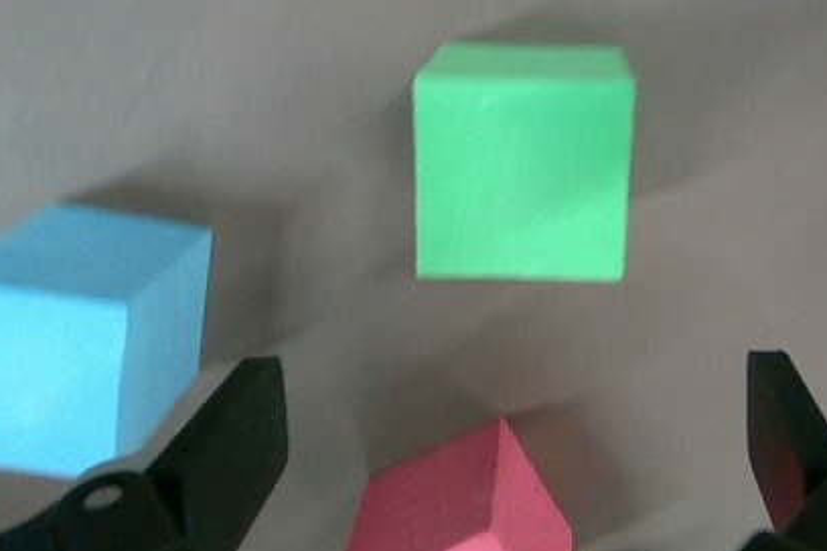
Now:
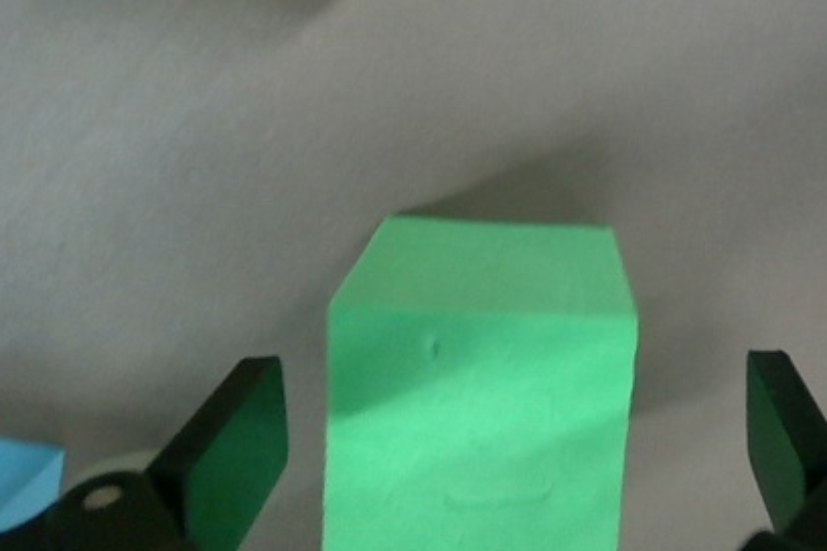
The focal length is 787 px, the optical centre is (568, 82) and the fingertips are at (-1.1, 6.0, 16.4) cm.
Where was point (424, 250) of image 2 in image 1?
[477, 55]
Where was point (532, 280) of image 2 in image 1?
[558, 67]
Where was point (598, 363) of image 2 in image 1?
[605, 115]
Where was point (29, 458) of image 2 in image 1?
[184, 237]
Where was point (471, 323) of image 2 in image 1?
[515, 89]
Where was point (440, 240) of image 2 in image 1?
[488, 51]
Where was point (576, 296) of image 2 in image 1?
[589, 70]
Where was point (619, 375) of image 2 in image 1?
[621, 122]
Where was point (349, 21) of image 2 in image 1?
out of view
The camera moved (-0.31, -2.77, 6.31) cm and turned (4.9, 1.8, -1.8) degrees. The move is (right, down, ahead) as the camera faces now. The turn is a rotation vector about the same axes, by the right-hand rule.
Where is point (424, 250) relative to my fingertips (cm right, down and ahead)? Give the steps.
Match in image 1: (477, 55)
Lens distortion: small
Without the rotation = (477, 55) rotated by (-4.9, -1.8, 1.8) degrees = (452, 119)
Disparity in y = 119 − 250 = -131 px
Pixels from centre = 119 − 82 = 37 px
Depth = (focal length × move down − pixels from centre × move ahead) / disparity = (787 × (-2.77) − 37 × 6.31) / (-131) = (-2179.99 − 233.47) / (-131) = -2413.46 / (-131) = 18.4 cm
Right of the camera = (x − centre x) × depth / focal length = (424 − 568) × 18.4 / 787 = -3.4 cm
Down from the camera = (y − centre y) × depth / focal length = (250 − 82) × 18.4 / 787 = 3.9 cm
From the fingertips = (right, down, depth) − fingertips = (-3.4, 3.9, 18.4) − (-1.1, 6.0, 16.4) = (-2.3, -2.1, 2.0) cm
Is that point where the fingertips would close? no
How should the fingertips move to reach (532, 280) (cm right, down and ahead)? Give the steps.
Match in image 1: (558, 67)
Lens distortion: small
Without the rotation = (558, 67) rotated by (-4.9, -1.8, 1.8) degrees = (533, 134)
Disparity in y = 134 − 280 = -146 px
Pixels from centre = 134 − 82 = 52 px
Depth = (focal length × move down − pixels from centre × move ahead) / disparity = (787 × (-2.77) − 52 × 6.31) / (-146) = (-2179.99 − 328.12) / (-146) = -2508.11 / (-146) = 17.2 cm
Right of the camera = (x − centre x) × depth / focal length = (532 − 568) × 17.2 / 787 = -0.8 cm
Down from the camera = (y − centre y) × depth / focal length = (280 − 82) × 17.2 / 787 = 4.3 cm
From the fingertips = (right, down, depth) − fingertips = (-0.8, 4.3, 17.2) − (-1.1, 6.0, 16.4) = (0.3, -1.7, 0.8) cm
Is that point where the fingertips would close? maybe
